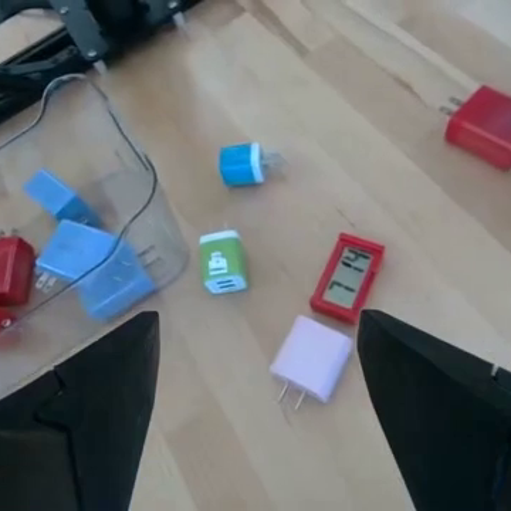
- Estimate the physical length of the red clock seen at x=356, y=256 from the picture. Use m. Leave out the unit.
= 0.063
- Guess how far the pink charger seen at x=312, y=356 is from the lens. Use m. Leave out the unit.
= 0.307
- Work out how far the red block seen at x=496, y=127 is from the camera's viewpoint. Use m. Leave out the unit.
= 0.346
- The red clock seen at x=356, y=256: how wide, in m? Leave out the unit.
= 0.034
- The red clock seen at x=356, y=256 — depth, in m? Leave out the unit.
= 0.345
